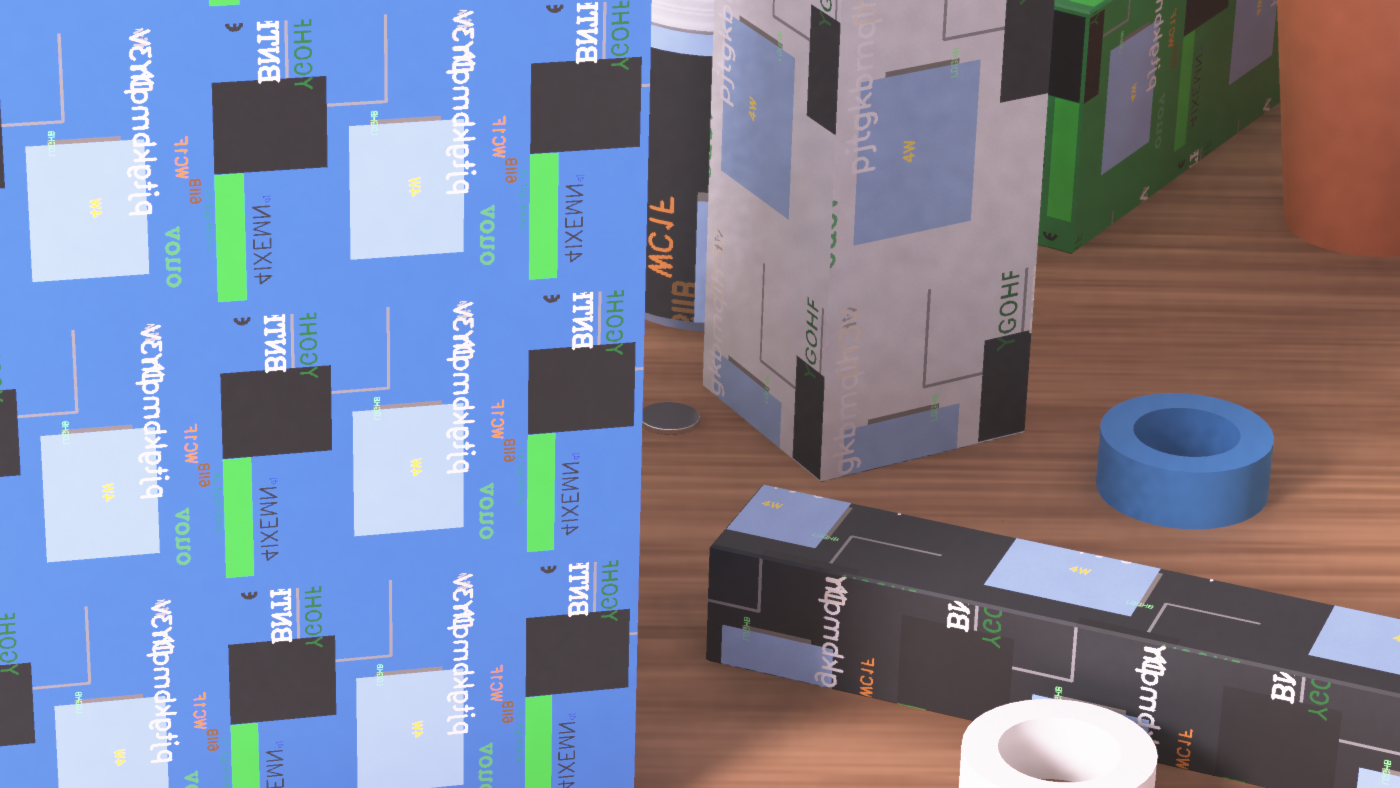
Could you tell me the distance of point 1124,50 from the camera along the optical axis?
1.366 meters

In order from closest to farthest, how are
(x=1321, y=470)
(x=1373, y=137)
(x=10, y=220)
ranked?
(x=10, y=220) < (x=1321, y=470) < (x=1373, y=137)

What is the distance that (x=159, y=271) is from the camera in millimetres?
957

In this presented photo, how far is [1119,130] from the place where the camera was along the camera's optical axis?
4.529 feet

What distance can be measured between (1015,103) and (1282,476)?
143 millimetres

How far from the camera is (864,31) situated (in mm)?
1162

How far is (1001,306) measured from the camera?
4.035ft

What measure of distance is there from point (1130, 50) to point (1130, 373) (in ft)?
0.435

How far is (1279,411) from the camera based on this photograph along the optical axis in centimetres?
127.4

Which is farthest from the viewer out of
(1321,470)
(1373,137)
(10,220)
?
(1373,137)

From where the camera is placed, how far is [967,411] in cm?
124.0

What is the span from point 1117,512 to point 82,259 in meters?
0.380

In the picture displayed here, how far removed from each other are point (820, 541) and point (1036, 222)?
0.158 meters

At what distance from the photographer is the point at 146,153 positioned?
0.943 m

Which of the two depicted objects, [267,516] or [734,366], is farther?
[734,366]

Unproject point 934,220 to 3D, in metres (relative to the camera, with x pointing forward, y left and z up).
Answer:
(1.203, -0.069, 0.051)

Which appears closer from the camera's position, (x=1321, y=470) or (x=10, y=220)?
(x=10, y=220)

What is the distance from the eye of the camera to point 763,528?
1120mm

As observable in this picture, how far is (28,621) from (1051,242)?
49.0 centimetres

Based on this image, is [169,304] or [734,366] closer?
[169,304]

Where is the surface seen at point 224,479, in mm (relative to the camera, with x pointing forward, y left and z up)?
(985, 115, -21)

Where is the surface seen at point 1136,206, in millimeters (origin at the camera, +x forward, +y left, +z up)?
(1410, -151, 65)

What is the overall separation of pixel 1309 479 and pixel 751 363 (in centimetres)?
17.3
